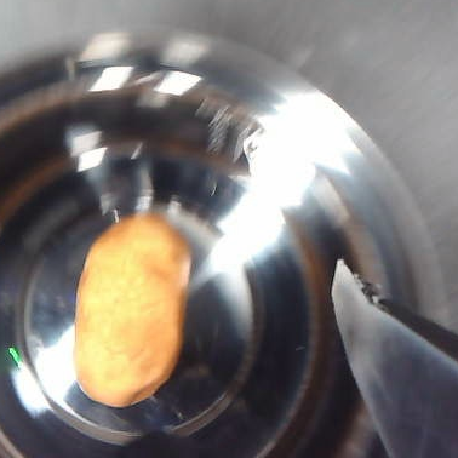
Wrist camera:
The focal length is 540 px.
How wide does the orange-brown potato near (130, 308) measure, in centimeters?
5.1
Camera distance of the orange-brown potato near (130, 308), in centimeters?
24.2
